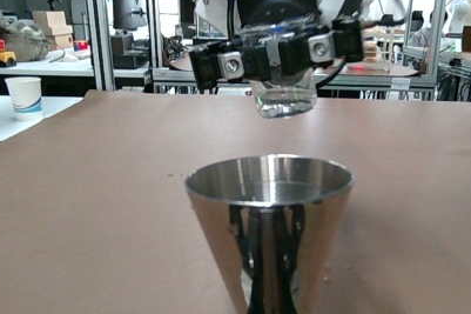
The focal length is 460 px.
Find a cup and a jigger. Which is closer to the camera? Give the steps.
Cup: pixel (25, 89), depth ≈ 96.7 cm
Jigger: pixel (268, 212), depth ≈ 10.7 cm
Depths: 10.7 < 96.7
Closer: jigger
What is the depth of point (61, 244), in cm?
45.8
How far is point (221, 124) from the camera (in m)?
0.98
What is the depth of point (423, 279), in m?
0.42
